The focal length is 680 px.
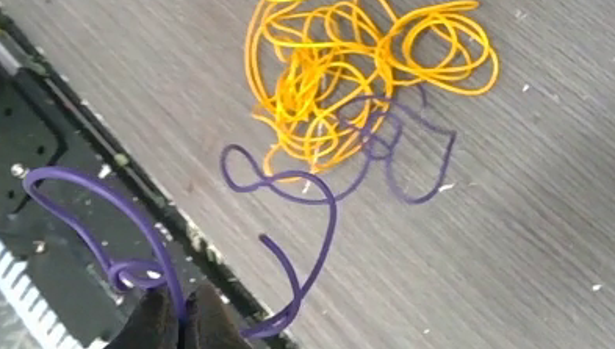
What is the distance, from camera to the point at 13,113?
436 millimetres

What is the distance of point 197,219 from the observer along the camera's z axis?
396 millimetres

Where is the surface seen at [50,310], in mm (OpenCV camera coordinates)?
(-172, 91, 430)

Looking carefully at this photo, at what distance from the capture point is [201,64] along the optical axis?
397mm

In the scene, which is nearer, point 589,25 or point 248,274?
point 589,25

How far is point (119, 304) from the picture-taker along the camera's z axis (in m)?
0.411

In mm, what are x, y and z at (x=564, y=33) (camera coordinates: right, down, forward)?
(113, -63, 331)

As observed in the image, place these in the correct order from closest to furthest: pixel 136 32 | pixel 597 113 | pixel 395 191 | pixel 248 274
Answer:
pixel 597 113 → pixel 395 191 → pixel 248 274 → pixel 136 32

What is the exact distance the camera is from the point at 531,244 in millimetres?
333

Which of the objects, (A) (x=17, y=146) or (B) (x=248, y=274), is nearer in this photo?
(B) (x=248, y=274)

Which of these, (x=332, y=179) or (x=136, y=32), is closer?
(x=332, y=179)

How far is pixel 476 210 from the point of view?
34.2 cm

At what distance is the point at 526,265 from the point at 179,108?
207 millimetres

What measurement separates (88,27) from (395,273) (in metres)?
0.247

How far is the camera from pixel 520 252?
335 millimetres

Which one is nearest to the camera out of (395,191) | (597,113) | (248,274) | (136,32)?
(597,113)

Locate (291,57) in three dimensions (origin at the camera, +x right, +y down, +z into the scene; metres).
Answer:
(-0.010, -0.062, 0.369)

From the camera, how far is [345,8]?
14.44 inches

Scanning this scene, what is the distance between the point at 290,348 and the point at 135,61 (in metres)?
0.197

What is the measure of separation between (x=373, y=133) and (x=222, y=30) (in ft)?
0.353

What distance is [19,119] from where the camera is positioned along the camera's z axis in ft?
1.422

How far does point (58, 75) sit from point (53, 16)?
0.131ft

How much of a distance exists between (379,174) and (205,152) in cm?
10.3
